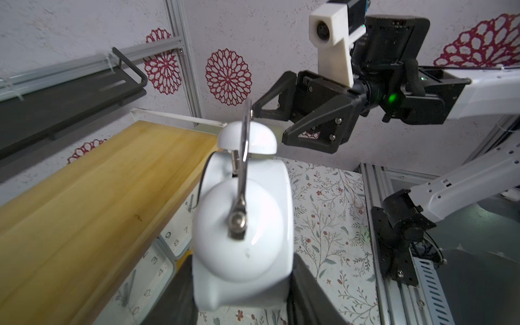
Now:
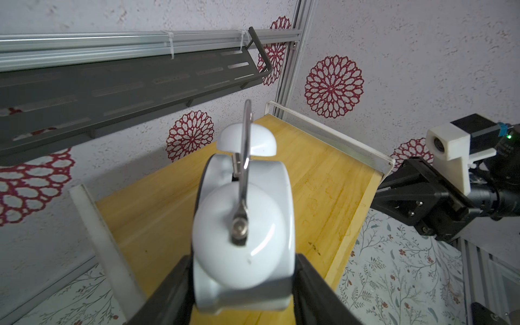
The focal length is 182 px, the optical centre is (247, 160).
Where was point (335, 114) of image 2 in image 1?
[240, 99]
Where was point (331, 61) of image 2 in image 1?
[217, 56]
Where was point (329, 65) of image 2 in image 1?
[217, 60]
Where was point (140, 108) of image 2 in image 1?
out of view
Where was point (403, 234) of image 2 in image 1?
[318, 178]
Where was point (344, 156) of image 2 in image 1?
[196, 133]
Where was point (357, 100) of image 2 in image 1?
[250, 82]
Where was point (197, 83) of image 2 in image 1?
[55, 115]
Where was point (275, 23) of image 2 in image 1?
[149, 36]
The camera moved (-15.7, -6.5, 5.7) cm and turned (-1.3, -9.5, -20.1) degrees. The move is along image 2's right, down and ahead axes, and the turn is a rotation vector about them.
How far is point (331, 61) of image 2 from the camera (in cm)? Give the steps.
In image 1: (217, 56)
Lens distortion: small, but non-square pixels can throw off triangulation
Depth by eye ≈ 65.4 cm
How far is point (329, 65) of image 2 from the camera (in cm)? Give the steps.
In image 1: (217, 60)
Lens distortion: small, but non-square pixels can throw off triangulation
Depth by eye ≈ 66.3 cm
